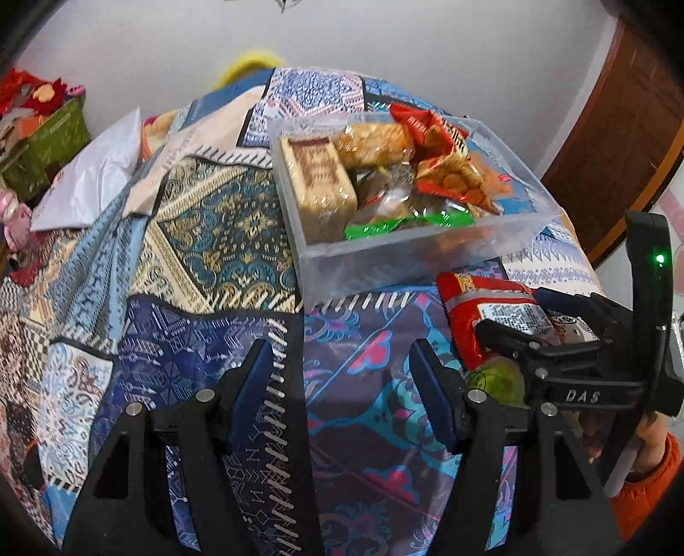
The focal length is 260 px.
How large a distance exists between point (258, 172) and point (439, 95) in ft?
4.440

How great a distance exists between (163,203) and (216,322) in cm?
15.3

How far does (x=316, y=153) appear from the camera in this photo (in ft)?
0.544

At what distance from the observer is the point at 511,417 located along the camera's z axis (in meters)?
0.063

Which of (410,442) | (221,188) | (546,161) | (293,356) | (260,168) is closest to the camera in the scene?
(410,442)

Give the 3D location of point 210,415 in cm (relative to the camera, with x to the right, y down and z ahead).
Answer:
(-4.1, 4.3, 6.6)

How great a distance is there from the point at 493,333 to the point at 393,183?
0.387 ft

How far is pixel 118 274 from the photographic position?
0.184 m

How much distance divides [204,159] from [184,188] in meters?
0.042

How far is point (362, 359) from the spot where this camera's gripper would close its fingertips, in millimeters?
43

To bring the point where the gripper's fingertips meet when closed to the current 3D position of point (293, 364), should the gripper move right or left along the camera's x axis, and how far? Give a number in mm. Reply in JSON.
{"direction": "left", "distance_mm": 32}

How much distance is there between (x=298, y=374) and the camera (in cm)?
15.7

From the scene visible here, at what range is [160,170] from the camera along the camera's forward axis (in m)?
0.241

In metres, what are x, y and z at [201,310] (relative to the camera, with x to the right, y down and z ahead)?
(-0.111, 0.027, 0.185)

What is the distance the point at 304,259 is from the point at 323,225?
3.6 cm

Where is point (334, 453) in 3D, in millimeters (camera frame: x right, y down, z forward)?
(-5, 102, 127)

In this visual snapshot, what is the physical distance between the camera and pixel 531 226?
0.630 feet

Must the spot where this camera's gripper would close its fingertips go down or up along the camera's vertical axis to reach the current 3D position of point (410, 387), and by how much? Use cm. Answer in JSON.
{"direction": "down", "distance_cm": 3.9}

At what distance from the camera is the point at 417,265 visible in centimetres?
18.8

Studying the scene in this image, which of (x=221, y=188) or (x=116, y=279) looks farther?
(x=221, y=188)

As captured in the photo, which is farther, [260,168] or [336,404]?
[260,168]

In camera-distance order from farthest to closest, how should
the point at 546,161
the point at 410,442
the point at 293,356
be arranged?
the point at 546,161
the point at 293,356
the point at 410,442

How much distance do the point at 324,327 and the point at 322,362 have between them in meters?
0.027

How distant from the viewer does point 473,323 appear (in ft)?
0.554

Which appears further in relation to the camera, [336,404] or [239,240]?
[239,240]

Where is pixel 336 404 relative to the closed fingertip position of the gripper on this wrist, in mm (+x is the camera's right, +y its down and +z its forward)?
(-4, 43, 15)

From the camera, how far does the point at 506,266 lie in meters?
0.238
